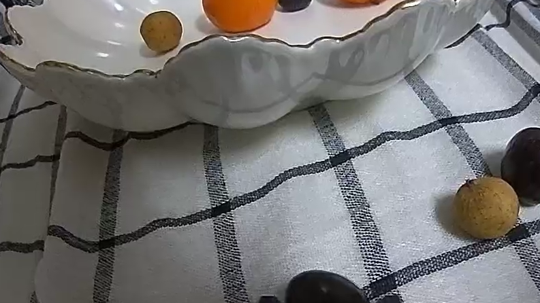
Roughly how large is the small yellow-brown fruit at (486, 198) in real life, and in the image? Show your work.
True size ≈ 2.1 cm
Endpoints: (486, 176), (486, 238)
Apparent size = 238 − 176 = 62 px
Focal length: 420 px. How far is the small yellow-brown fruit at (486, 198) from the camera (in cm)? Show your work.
Depth = focal length × true size ÷ apparent size = 420 × 2.1 ÷ 62 = 14.2 cm
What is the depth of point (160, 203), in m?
0.165
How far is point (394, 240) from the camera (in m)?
0.147
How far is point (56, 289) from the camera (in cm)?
14.0
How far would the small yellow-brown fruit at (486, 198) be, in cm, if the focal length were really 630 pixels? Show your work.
Depth = focal length × true size ÷ apparent size = 630 × 2.1 ÷ 62 = 21.3 cm
